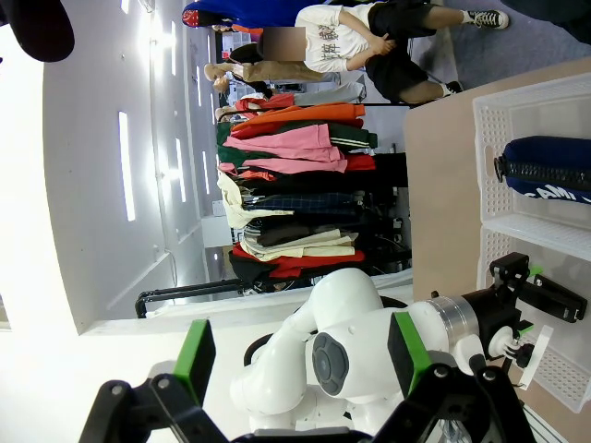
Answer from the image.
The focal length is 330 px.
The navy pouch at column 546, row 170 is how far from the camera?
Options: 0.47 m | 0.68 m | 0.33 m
0.33 m
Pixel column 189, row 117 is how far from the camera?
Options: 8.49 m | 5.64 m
5.64 m
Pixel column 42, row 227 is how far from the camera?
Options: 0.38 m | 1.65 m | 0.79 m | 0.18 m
1.65 m
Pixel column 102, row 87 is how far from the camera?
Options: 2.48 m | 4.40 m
2.48 m
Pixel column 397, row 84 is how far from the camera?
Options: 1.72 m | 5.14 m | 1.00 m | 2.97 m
1.72 m
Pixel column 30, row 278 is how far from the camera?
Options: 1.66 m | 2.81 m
1.66 m
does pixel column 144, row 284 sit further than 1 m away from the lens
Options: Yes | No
Yes
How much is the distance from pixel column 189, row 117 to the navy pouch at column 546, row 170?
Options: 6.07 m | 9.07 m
6.07 m
